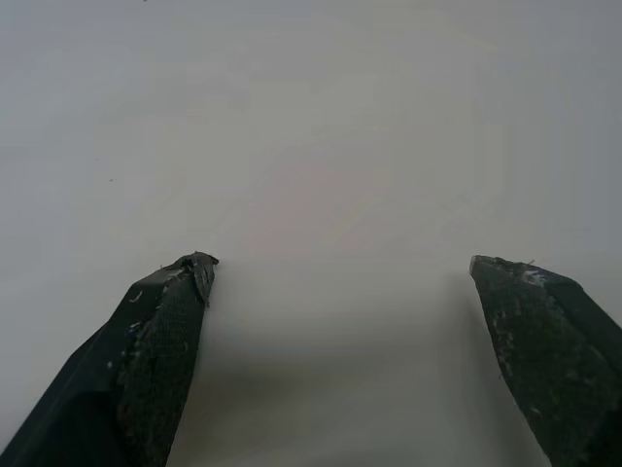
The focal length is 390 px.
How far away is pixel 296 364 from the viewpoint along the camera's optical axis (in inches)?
3.70

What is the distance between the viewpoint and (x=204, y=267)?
94mm

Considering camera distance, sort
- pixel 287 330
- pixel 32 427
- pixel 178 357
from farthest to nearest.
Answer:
1. pixel 287 330
2. pixel 178 357
3. pixel 32 427

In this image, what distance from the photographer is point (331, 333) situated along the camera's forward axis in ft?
0.32

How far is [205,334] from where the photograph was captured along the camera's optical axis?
98mm

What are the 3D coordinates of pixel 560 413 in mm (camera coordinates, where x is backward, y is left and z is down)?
(-65, -42, 30)

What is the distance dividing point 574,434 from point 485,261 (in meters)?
0.04

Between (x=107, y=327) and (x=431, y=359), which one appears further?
(x=431, y=359)

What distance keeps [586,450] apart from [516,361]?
0.02 metres

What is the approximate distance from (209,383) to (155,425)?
0.077 ft

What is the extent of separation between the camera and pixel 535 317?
73mm

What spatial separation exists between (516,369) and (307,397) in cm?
4.6

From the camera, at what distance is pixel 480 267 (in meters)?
0.09

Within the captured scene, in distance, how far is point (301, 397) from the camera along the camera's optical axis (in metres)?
0.09

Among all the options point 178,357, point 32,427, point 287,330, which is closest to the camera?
point 32,427

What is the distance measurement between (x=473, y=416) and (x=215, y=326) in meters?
0.07

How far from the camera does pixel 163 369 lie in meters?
0.07

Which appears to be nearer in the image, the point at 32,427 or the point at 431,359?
the point at 32,427

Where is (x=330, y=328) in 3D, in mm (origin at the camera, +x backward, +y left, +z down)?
(-99, -5, 23)

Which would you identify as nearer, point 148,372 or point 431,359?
point 148,372

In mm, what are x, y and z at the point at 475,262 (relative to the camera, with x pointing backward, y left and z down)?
(-93, -40, 6)

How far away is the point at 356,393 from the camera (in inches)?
3.56

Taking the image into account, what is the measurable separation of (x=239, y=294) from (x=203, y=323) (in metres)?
0.01
